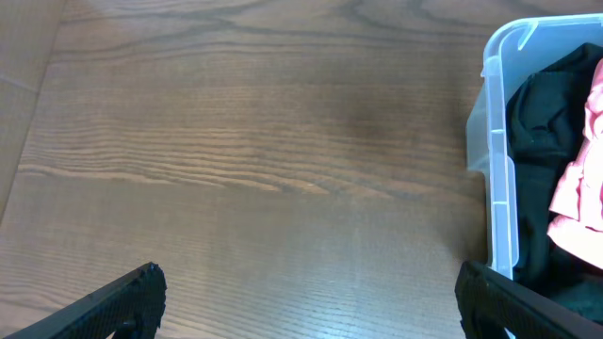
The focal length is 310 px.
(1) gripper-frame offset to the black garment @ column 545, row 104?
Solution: 20.0 centimeters right, 1.0 centimeters up, 17.9 centimeters forward.
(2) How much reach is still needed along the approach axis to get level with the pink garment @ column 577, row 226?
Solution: 11.5 centimeters.
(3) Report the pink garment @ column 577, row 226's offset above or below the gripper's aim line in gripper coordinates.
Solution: 6.6 centimeters down.
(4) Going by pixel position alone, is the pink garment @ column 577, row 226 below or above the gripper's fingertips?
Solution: Above.
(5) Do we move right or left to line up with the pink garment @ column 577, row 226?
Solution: Right.
